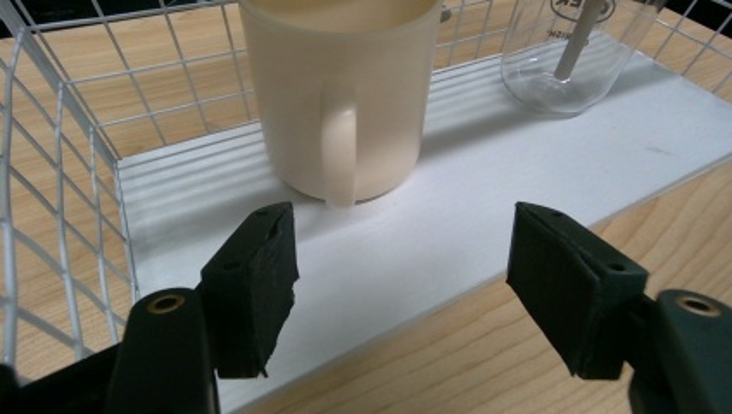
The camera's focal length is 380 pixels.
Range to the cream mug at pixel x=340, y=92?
4.7 inches.
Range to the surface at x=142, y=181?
7.8 inches.
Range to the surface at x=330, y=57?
5.1 inches.
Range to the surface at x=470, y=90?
10.3 inches.
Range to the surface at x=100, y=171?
8.7 inches.
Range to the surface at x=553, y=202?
8.0 inches.
